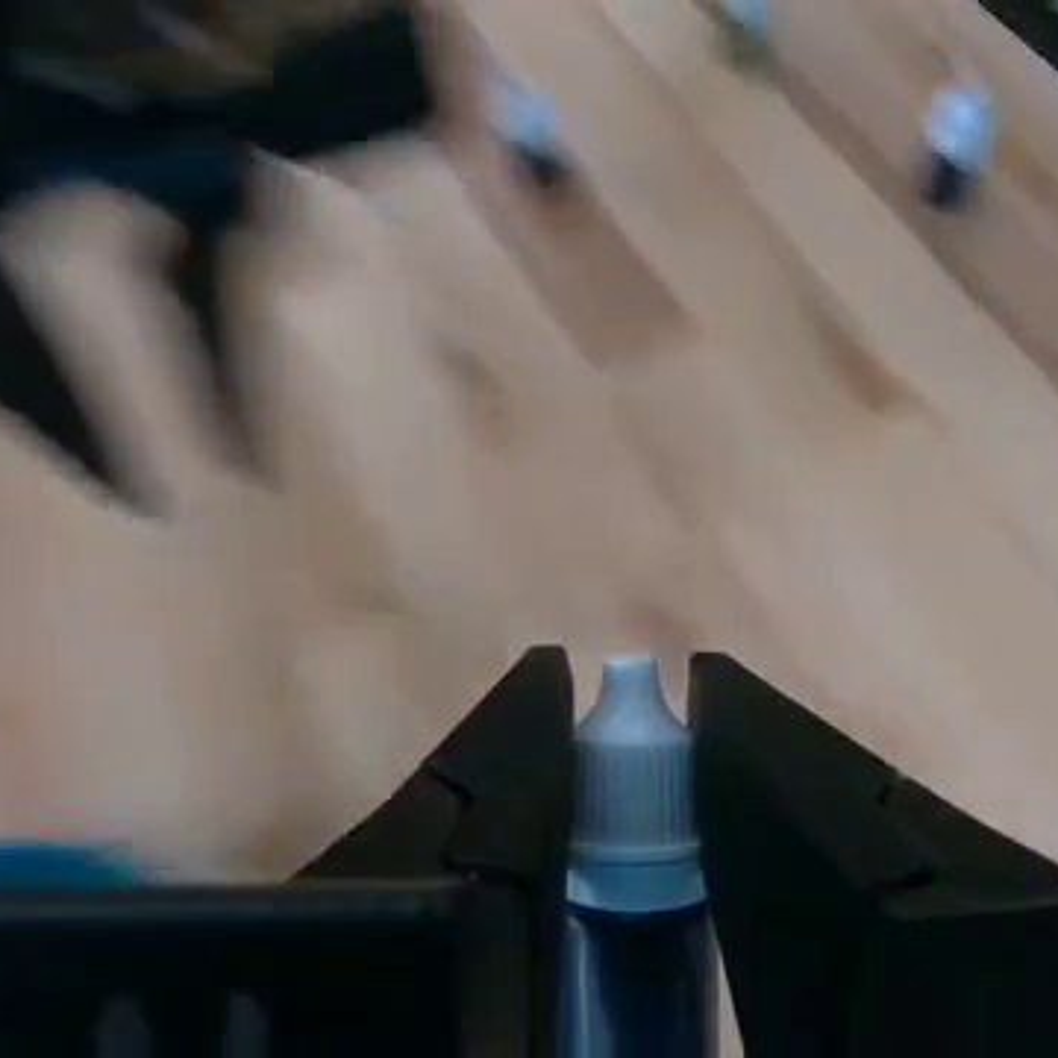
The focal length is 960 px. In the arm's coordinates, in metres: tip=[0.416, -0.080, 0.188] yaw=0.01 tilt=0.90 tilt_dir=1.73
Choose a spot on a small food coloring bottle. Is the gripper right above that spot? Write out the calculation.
Small food coloring bottle: at (621, 809)
Going straight down, the gripper lands at: (650, 703)
Gap right in the picture ~ -0.002 m
Gap up in the picture ~ -0.015 m
Picture right, in the arm's axes = (cos(yaw), sin(yaw)) = (cos(0.01), sin(0.01)) = (1.000, 0.010)
Picture up, in the arm's axes = (-sin(yaw), cos(yaw)) = (-0.010, 1.000)
Move = gap right * picture right + gap up * picture up = -0.002 * (1.000, 0.010) + (-0.015) * (-0.010, 1.000) = (-0.002, -0.015) m
Target = tip + move = (0.416, -0.080) + (-0.002, -0.015) = (0.414, -0.095) m
Distance to move = sqrt((-0.002)**2 + (-0.015)**2) = 0.015 m
Lined up (within 0.02 m)? 0.015 < 0.02, so yes
